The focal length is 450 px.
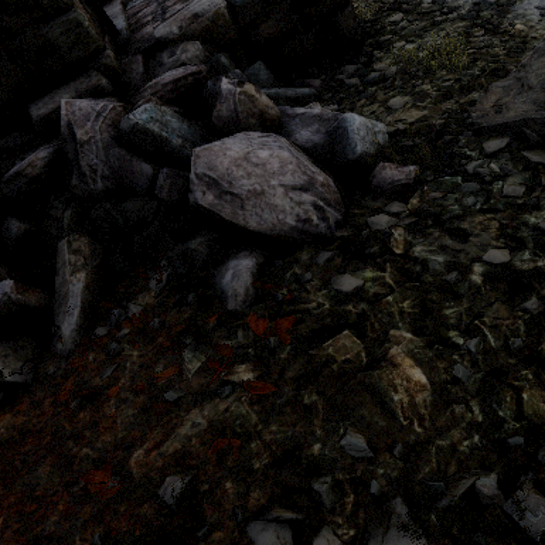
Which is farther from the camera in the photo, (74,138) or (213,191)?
(74,138)

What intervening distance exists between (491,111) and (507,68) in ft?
2.61

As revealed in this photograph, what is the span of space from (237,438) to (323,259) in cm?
102

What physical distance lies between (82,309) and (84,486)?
1.00m

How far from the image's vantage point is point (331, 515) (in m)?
1.57

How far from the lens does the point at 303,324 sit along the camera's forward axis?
2.18 m

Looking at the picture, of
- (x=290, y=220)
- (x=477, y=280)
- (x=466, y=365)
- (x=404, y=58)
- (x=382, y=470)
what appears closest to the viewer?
(x=382, y=470)

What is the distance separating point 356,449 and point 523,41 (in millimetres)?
3969

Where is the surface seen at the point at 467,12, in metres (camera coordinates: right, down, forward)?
(2.16, -2.89, 4.75)

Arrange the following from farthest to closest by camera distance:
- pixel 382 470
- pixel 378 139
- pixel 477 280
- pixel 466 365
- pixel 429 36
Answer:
pixel 429 36 > pixel 378 139 > pixel 477 280 > pixel 466 365 > pixel 382 470

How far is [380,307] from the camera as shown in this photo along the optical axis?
2145 millimetres

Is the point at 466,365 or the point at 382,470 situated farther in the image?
the point at 466,365

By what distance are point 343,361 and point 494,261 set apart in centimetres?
89

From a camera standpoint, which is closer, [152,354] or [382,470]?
[382,470]

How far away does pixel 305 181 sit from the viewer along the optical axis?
8.57 feet

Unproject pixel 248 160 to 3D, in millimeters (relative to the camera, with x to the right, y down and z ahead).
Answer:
(-144, -679, 2659)

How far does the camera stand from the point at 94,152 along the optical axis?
3072 millimetres

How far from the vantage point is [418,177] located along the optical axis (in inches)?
107

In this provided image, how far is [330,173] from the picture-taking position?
2916 millimetres

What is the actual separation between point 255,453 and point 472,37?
4.33 m

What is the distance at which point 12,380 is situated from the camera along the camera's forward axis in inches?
90.1

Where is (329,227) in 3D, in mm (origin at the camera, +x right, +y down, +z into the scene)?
(320, -266, 2546)

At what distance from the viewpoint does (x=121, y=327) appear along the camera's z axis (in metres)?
2.48
